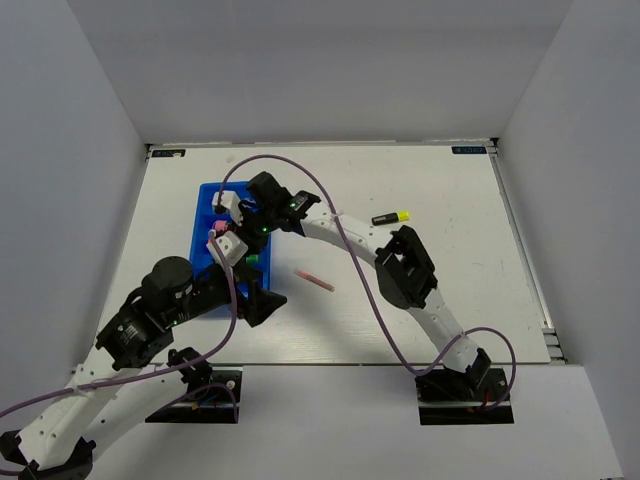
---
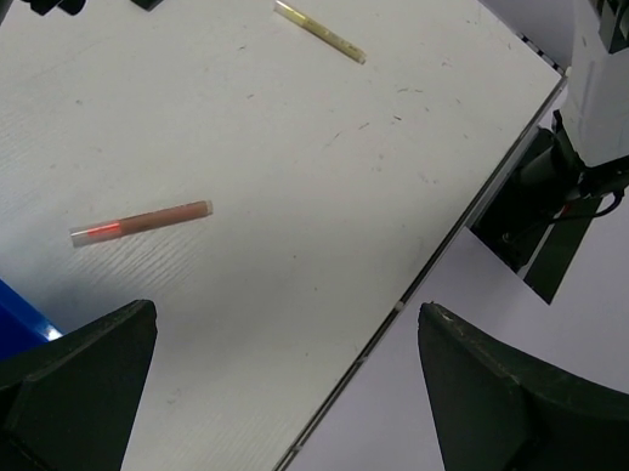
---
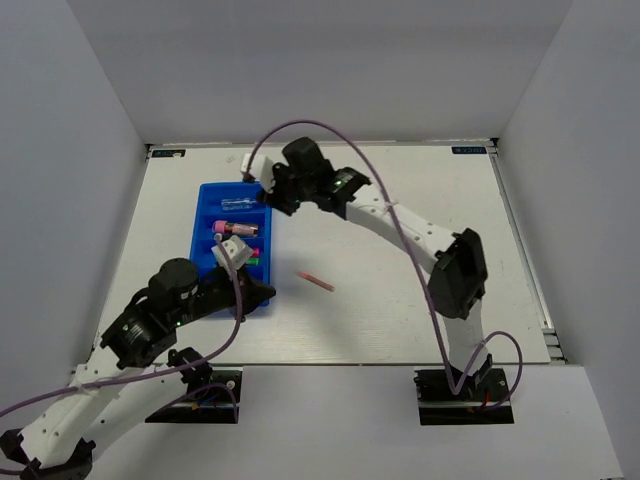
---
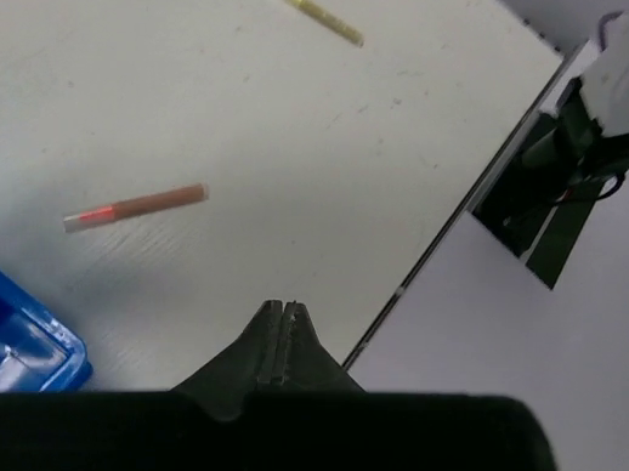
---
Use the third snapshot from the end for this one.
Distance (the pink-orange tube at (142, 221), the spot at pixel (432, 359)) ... 33.0cm
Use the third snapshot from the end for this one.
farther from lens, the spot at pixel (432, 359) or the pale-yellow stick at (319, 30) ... The pale-yellow stick at (319, 30)
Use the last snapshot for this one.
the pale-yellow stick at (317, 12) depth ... 54.5cm
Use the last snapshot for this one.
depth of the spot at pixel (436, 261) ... 47.1cm
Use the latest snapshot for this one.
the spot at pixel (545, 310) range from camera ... 49.5cm
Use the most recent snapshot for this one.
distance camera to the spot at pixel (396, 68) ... 55.6cm
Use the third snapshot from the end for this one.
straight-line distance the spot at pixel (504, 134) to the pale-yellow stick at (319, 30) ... 25.5cm
